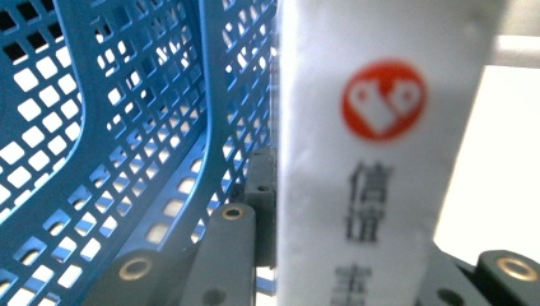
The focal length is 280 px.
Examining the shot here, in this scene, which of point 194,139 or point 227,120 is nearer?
point 227,120

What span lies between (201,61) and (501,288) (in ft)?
0.868

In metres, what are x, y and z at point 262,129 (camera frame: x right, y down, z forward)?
(-0.005, -0.020, 0.224)

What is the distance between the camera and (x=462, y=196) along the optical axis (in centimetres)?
22.4

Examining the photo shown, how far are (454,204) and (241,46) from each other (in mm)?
203

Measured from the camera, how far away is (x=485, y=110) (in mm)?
297

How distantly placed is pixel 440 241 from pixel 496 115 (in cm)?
18.0

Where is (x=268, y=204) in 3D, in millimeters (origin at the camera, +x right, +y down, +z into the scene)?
(0, 15, 82)

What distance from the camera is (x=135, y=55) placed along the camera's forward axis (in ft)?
0.617

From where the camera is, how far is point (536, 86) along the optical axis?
1.049 ft

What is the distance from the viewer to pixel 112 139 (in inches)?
7.23

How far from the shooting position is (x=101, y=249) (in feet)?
0.632

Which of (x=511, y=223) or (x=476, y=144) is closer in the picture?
(x=511, y=223)

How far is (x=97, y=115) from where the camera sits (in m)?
0.168

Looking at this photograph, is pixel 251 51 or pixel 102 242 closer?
pixel 251 51

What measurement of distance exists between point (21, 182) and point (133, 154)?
9.5cm

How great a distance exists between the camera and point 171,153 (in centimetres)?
25.2
